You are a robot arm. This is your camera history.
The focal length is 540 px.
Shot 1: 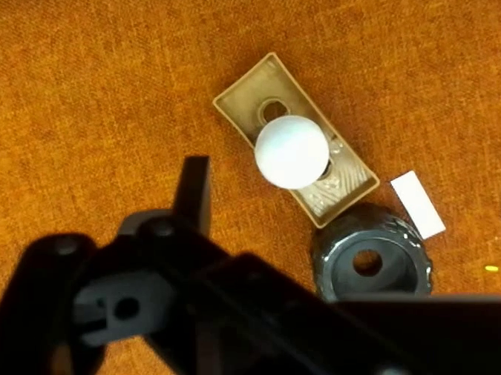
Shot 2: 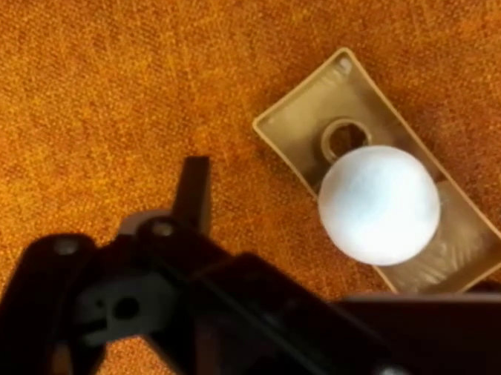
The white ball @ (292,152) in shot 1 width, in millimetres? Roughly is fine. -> 36 millimeters
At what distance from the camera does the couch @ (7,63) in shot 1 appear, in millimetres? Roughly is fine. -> 293 millimeters
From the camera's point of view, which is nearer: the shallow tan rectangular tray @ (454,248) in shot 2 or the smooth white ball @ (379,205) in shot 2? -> the smooth white ball
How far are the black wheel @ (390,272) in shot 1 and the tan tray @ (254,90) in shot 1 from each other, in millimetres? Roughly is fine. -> 121 millimeters
